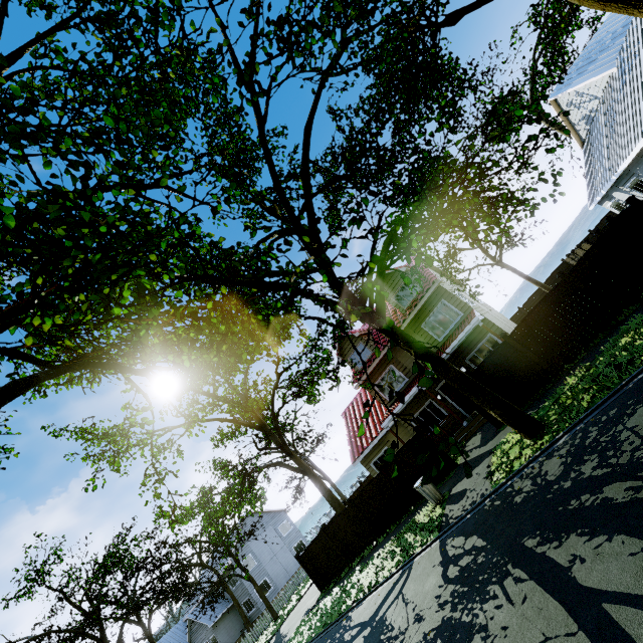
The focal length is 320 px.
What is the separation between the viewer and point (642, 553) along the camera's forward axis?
3.66 metres

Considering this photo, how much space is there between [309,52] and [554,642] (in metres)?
12.6

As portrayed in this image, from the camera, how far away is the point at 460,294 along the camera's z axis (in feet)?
64.8

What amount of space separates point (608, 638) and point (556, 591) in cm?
111

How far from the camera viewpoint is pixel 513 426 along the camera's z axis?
922 cm

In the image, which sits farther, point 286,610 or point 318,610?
point 286,610

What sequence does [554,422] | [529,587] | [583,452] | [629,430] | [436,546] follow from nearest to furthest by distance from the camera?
[529,587] → [629,430] → [583,452] → [554,422] → [436,546]

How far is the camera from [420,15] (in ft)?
35.1

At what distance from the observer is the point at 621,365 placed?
25.8 feet

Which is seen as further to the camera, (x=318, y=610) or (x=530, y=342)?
(x=318, y=610)

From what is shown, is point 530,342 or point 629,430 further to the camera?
point 530,342

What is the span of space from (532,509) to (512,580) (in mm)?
1620

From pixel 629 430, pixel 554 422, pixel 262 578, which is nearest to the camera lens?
pixel 629 430

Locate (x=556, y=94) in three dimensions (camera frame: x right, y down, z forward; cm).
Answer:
(1476, -1426, 2023)

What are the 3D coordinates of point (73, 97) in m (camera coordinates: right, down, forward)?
(-6.36, -5.74, 8.25)

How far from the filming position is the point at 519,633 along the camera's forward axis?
4258 mm

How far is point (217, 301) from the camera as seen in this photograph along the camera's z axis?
641 cm

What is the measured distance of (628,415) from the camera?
6039 millimetres

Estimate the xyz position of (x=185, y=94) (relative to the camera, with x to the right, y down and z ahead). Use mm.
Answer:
(-5548, -9233, 13102)

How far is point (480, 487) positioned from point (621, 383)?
4742mm

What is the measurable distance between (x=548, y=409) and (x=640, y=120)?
1320cm

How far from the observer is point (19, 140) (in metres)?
3.97

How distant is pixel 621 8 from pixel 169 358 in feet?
44.8
